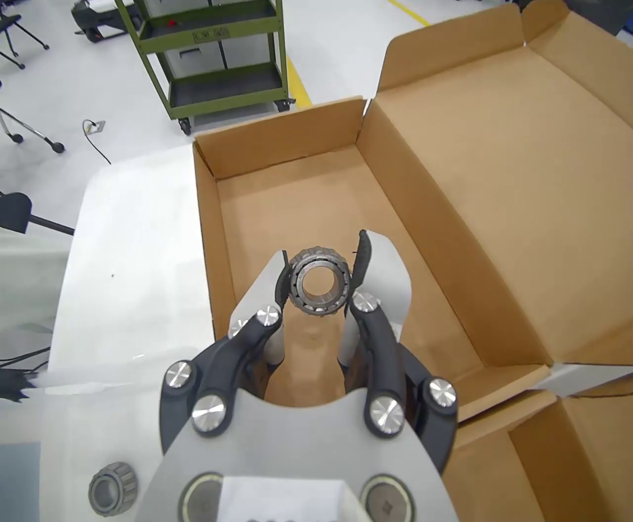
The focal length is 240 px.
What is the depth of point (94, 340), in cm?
23.4
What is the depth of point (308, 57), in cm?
164.9
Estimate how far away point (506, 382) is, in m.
0.141
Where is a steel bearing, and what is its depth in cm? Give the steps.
Location: (316, 308)
Opposite edges: (319, 316), (321, 246)
Apparent size = √((321 - 319)² + (316 - 246)²) = 70 px
Actual size ≈ 3.5 cm
Depth = focal length × actual size / apparent size = 240 × 3.5 / 70 = 12.0 cm
